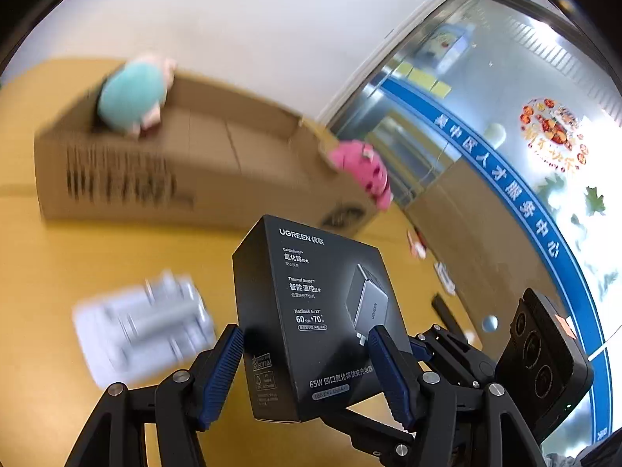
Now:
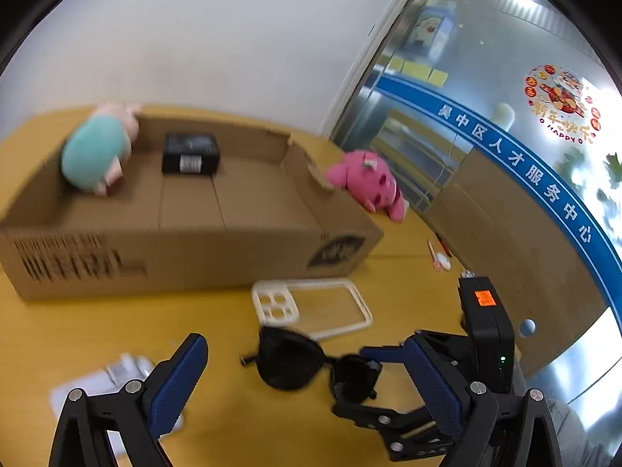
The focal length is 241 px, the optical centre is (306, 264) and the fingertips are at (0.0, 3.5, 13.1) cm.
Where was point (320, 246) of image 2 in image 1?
[333, 209]
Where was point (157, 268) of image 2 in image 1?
[205, 201]
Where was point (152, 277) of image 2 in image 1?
[196, 209]
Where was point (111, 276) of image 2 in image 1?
[158, 203]
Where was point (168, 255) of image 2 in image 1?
[217, 192]
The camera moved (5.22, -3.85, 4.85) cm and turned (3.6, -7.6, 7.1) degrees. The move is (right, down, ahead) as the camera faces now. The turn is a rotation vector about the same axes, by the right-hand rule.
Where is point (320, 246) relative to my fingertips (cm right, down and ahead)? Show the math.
In image 1: (333, 209)
Lens distortion: small
With the camera's turn undone = (333, 209) rotated by (-3.6, 7.6, -7.1) degrees = (359, 219)
Parallax in x = 359 - 320 = 39 px
Pixels from centre = 359 - 306 = 53 px
Depth = (focal length * move right - pixels from centre * move ahead) / parallax = (241 * 5.22 - 53 * 4.85) / 39 = (1258.02 - 257.05) / 39 = 1000.97 / 39 = 25.7 cm
Right of the camera = (x - centre x) * depth / focal length = (320 - 306) * 25.7 / 241 = 1.5 cm
Down from the camera = (y - centre y) * depth / focal length = (246 - 264) * 25.7 / 241 = -1.9 cm
Offset = (right, down, depth) - fingertips = (1.5, -1.9, 25.7) - (0.0, 3.5, 13.1) = (1.5, -5.4, 12.6) cm
Between the fingers? no
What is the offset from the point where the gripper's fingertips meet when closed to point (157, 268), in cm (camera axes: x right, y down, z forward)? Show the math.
In image 1: (205, 201)
Lens distortion: too large to triangulate
Depth: about 17.7 cm
Right of the camera: about -12.6 cm
Down from the camera: about 0.3 cm
Offset = (right, down, depth) - fingertips = (-12.6, 0.3, 17.7) - (0.0, 3.5, 13.1) = (-12.6, -3.2, 4.6) cm
Between the fingers? no
